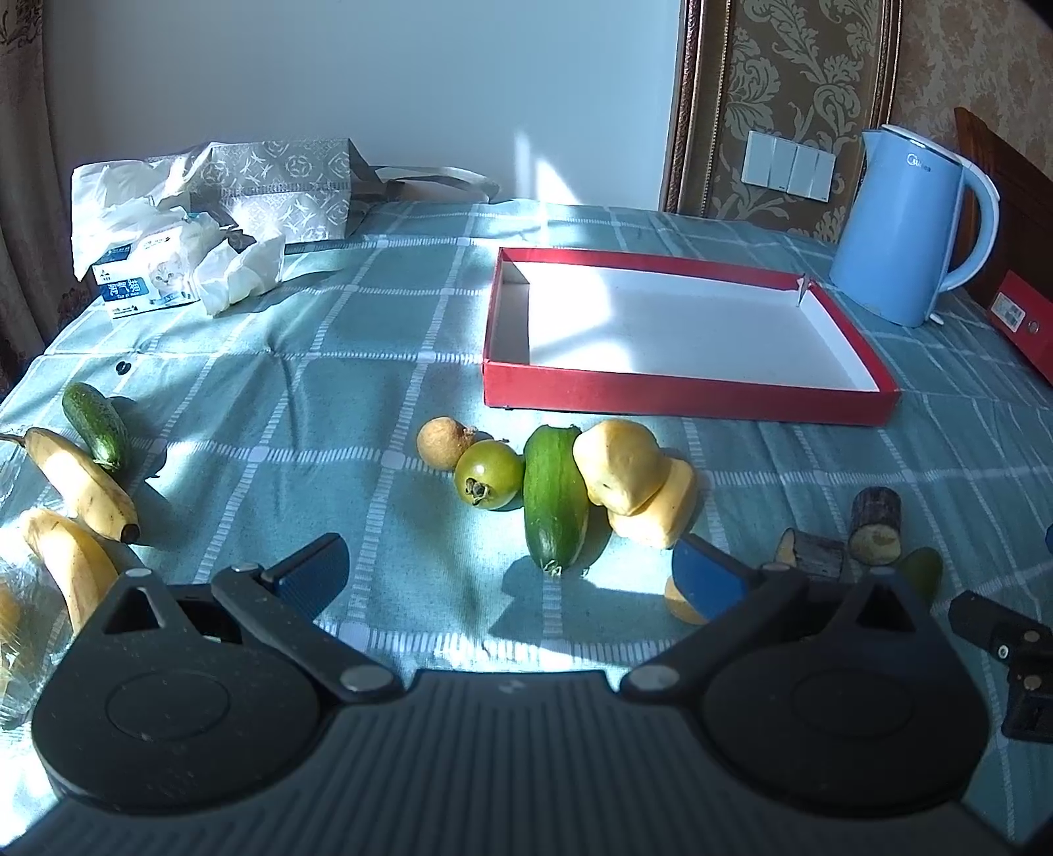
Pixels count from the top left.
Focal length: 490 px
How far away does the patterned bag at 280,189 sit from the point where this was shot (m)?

Approx. 0.467 meters.

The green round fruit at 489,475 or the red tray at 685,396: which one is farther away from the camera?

The red tray.

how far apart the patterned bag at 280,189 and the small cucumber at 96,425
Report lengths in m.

Approx. 0.347 meters.

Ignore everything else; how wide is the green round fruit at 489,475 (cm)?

Approx. 3.4 centimeters.

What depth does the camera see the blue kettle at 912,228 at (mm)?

Approx. 388 millimeters.

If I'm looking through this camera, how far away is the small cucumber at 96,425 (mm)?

Approx. 241 millimeters.

